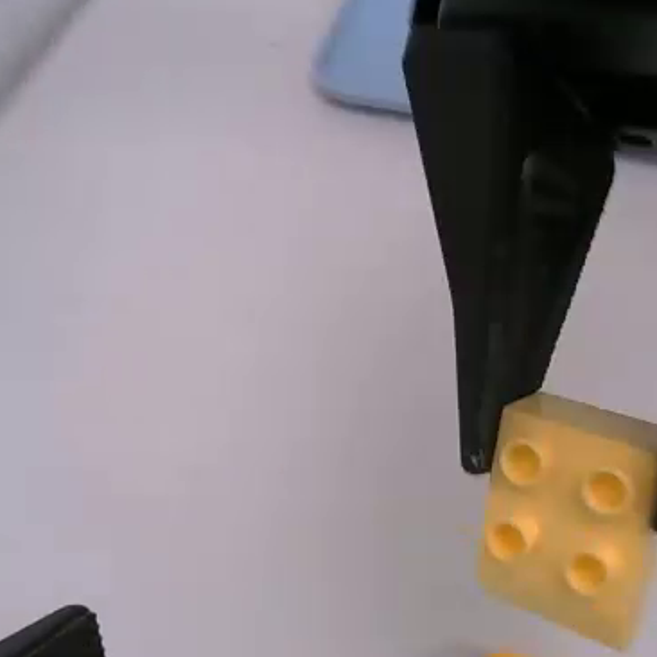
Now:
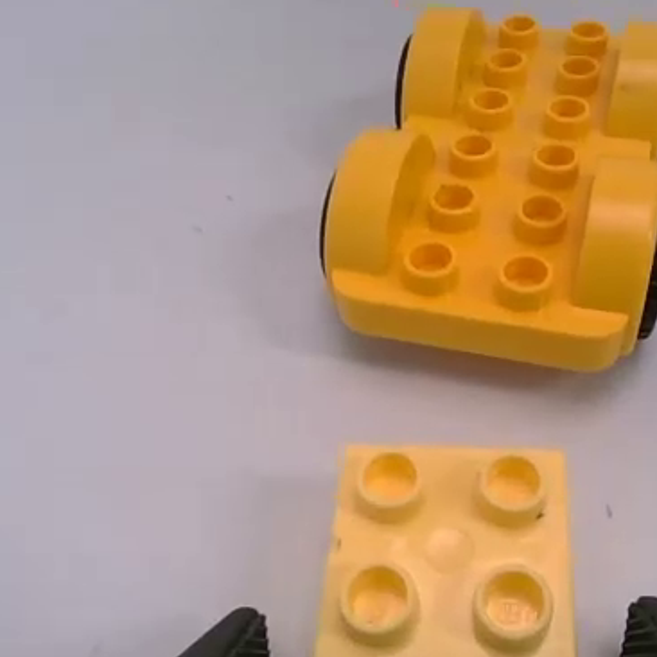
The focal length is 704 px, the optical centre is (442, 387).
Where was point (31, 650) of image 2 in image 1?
out of view
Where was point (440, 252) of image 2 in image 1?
out of view
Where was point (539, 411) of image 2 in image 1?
out of view
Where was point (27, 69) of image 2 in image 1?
[206, 597]
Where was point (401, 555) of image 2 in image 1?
out of view
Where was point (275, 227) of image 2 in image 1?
out of view
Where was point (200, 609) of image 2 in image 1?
out of view
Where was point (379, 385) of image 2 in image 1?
out of view
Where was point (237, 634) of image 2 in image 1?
on the gripper
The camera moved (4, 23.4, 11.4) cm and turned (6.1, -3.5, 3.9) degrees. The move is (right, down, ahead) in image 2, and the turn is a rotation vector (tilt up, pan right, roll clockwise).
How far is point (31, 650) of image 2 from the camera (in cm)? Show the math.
In image 1: out of view, so can't triangulate
Depth ≈ 10.7 cm
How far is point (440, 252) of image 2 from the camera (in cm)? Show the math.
In image 1: out of view, so can't triangulate
Depth ≈ 12.2 cm
